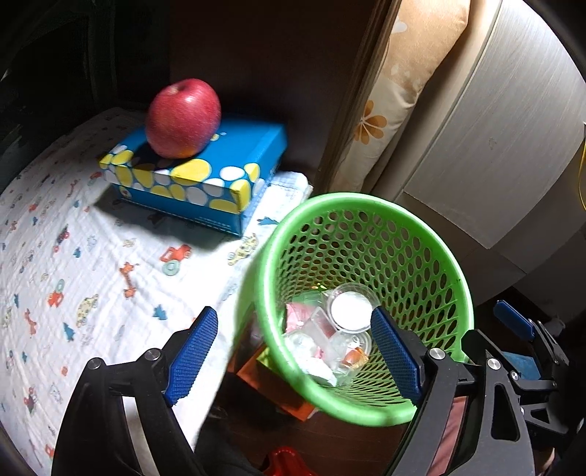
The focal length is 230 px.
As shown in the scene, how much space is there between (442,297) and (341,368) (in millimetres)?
221

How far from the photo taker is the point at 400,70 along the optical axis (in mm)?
355

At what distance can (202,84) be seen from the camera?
0.569ft

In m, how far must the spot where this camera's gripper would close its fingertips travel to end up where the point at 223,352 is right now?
0.110

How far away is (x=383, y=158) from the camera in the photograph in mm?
713

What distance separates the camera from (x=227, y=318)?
208 mm

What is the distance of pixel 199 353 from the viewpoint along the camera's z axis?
0.089 metres

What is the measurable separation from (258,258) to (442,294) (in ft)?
0.838

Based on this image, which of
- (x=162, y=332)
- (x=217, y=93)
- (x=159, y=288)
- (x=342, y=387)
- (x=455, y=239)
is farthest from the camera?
(x=455, y=239)

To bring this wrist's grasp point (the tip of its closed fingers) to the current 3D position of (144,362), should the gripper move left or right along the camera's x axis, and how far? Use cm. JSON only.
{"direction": "left", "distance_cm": 5.5}

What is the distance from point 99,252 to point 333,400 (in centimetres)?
32.5

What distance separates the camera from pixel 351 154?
0.604 metres

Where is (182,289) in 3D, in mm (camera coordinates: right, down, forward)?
(-118, 43, 220)

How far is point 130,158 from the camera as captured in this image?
0.208 meters

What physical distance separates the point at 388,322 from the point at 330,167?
297 mm

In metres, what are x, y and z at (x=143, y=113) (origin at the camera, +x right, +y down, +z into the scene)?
(-0.411, -0.374, 0.435)

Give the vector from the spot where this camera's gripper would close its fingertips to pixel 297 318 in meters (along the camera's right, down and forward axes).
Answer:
(0.009, 0.087, 0.250)

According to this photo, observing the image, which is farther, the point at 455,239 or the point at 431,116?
the point at 455,239

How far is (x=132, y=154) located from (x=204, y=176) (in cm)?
12.6

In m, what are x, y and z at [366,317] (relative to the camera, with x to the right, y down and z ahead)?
(0.131, 0.122, 0.373)

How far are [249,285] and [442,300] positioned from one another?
0.854 ft

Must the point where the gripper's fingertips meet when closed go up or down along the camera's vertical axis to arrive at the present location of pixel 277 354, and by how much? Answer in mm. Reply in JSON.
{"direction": "down", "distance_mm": 45}

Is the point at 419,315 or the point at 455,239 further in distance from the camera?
the point at 455,239

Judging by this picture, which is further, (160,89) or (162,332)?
(160,89)

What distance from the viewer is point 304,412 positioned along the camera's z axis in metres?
0.395

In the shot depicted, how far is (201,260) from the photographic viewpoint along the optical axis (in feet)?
0.797

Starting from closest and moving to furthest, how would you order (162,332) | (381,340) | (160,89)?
1. (381,340)
2. (162,332)
3. (160,89)
